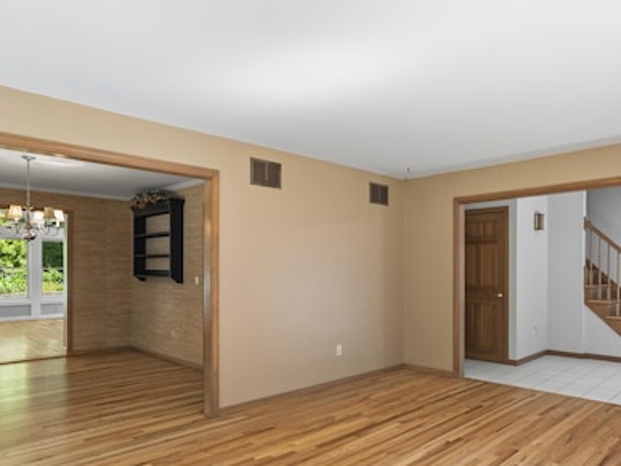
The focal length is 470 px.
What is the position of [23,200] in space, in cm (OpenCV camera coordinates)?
(-423, -45, 779)

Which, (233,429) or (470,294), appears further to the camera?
(470,294)

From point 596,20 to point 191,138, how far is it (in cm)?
328

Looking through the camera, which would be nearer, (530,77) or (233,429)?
(530,77)

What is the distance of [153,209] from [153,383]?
8.98 ft

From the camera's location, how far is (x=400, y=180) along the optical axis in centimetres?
622

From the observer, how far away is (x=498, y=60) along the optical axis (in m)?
2.72

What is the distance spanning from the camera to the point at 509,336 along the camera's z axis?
6.16 m

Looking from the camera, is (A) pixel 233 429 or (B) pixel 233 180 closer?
(A) pixel 233 429

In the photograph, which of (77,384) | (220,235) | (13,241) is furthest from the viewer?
(13,241)

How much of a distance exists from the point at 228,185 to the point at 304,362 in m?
2.00

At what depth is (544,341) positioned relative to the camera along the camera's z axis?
673 cm

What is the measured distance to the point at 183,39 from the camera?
276 cm

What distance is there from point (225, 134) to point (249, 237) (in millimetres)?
970

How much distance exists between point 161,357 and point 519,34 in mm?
6598

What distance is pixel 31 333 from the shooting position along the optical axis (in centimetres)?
982

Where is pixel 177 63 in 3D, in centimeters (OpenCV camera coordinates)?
(-78, -101, 308)

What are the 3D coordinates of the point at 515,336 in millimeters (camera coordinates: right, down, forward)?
(2861, 1438, 6119)

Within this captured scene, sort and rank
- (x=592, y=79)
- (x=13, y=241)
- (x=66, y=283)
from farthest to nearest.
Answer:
1. (x=13, y=241)
2. (x=66, y=283)
3. (x=592, y=79)

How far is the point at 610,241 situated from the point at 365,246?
14.2ft

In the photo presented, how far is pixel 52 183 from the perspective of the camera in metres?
7.35

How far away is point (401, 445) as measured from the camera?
11.0 ft

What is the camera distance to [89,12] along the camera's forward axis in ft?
8.34
